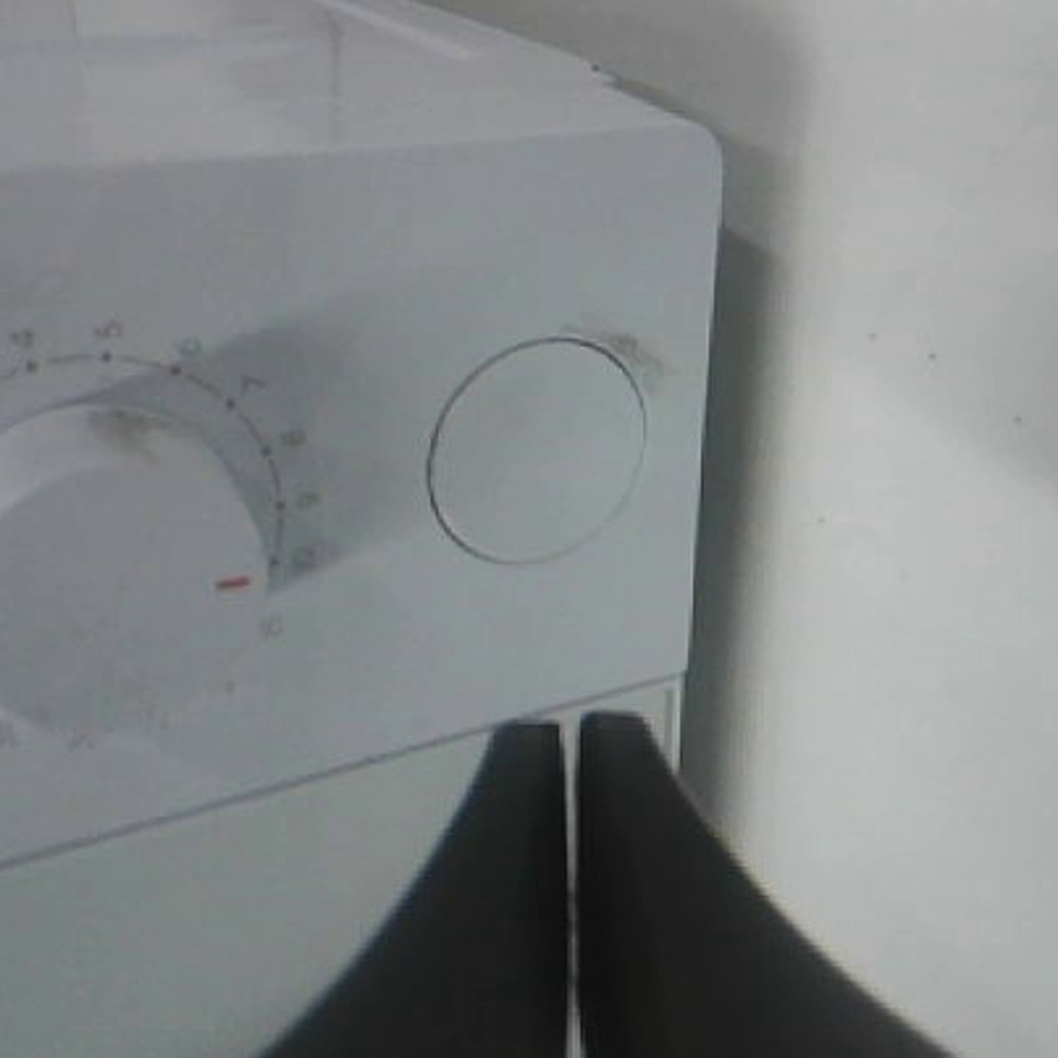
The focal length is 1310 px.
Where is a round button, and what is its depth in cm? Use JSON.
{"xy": [534, 458], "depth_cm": 19.0}
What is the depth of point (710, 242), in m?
0.190
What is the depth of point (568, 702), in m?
0.212
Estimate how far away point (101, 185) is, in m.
0.153
